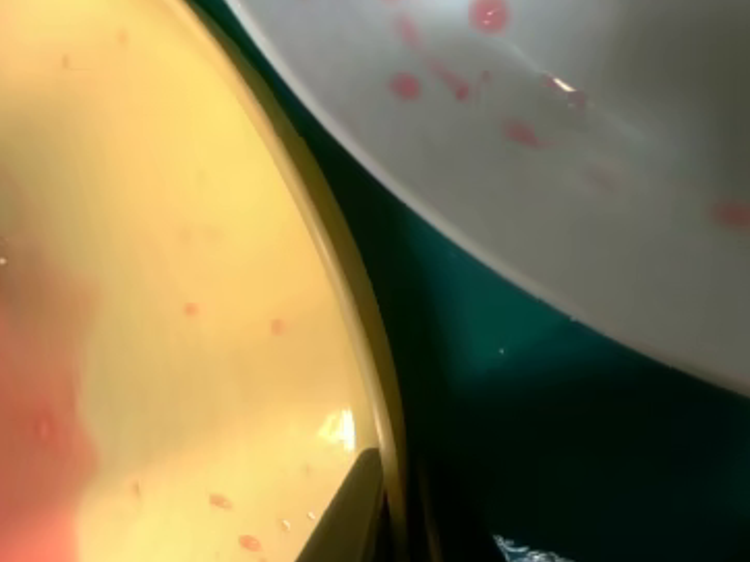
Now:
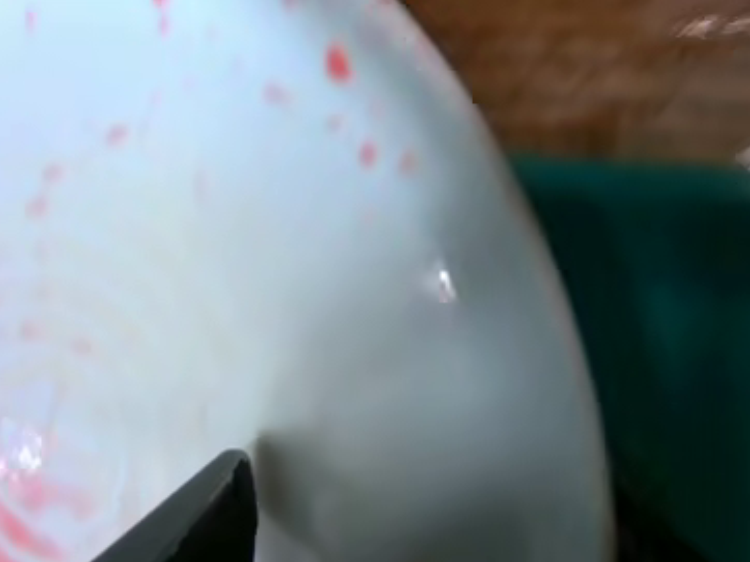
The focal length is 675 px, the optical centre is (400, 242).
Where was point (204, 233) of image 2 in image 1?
out of view
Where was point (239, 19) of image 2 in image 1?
out of view
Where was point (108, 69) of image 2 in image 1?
out of view
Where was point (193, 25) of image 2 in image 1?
out of view
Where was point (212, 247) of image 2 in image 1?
out of view
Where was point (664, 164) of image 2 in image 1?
out of view
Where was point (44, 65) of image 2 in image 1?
out of view
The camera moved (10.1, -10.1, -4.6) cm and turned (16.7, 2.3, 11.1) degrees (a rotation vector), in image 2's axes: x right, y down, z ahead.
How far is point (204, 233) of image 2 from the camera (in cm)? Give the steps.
In image 1: out of view, so can't triangulate
Depth: about 10.3 cm
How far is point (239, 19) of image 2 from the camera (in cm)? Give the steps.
In image 1: out of view, so can't triangulate
Depth: about 10.1 cm
